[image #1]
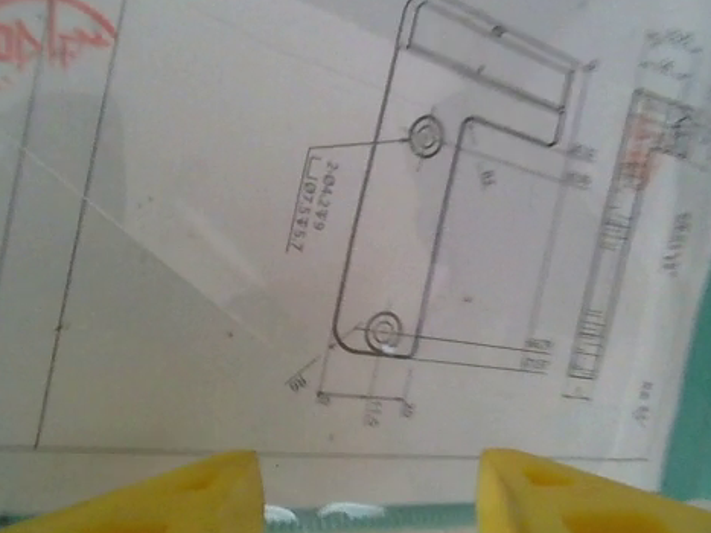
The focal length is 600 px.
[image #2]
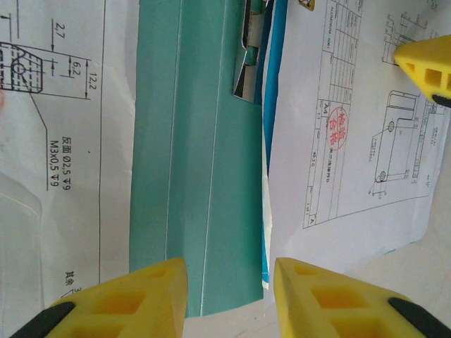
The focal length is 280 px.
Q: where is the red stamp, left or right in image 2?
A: Right
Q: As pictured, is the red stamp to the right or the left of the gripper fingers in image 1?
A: Left
